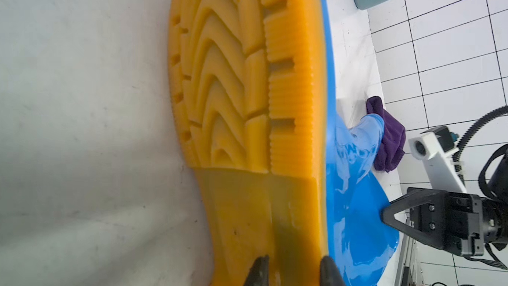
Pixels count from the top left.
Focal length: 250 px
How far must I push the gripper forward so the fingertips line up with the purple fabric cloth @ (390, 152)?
33.3 centimetres

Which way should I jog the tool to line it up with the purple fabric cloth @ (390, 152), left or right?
right

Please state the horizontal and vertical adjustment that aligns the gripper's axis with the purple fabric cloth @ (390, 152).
right: 20.1 centimetres, then down: 16.4 centimetres

